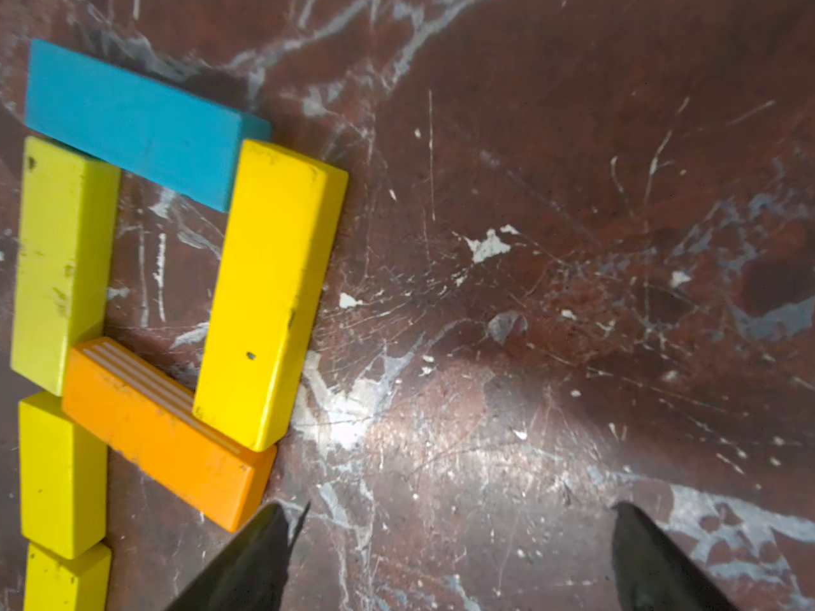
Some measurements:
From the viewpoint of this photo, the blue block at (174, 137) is 14 centimeters away.
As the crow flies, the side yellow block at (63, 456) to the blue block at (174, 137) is 13 centimeters.
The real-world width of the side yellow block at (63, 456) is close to 4 centimeters.
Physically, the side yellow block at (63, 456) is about 6 centimeters in length.
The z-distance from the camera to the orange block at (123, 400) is 16 centimeters.
